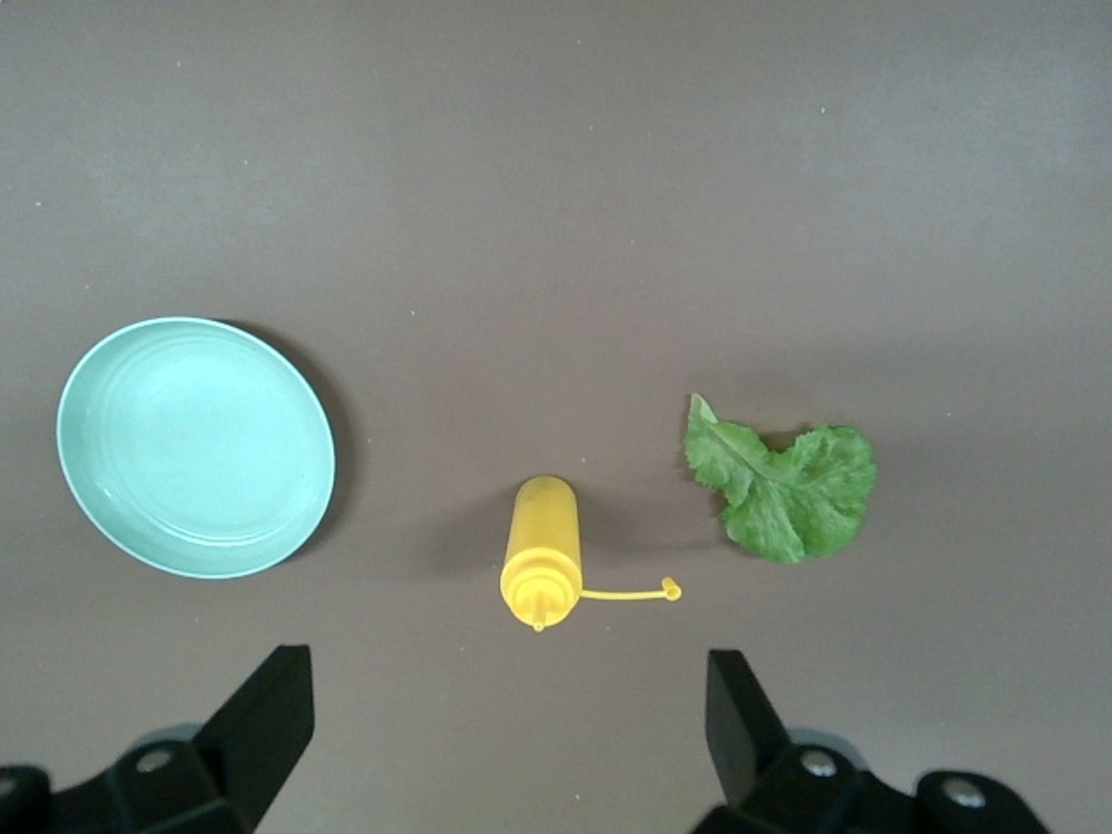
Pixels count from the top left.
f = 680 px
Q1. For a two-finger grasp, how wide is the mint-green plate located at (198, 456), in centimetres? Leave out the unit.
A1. 19.7

